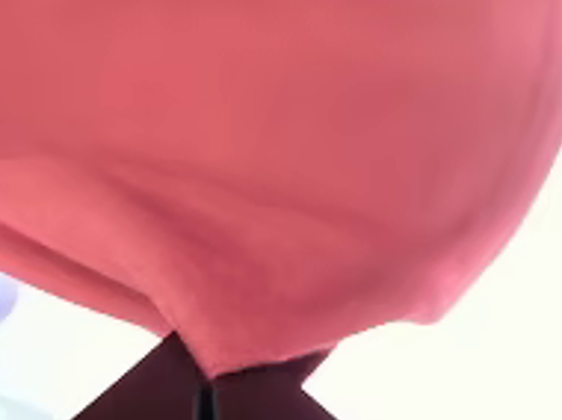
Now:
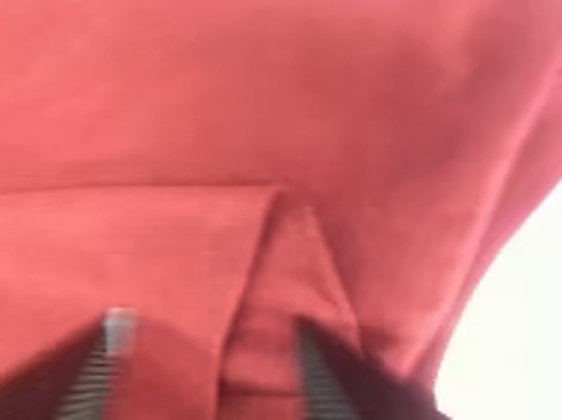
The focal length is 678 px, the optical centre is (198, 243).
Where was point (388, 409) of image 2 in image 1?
on the gripper
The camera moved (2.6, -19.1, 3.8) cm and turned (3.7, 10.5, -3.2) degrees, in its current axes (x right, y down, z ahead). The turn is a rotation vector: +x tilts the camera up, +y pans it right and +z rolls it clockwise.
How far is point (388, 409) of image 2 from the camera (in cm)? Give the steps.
Same point in image 1: it moves with the camera, so can't triangulate
Depth ≈ 13.7 cm
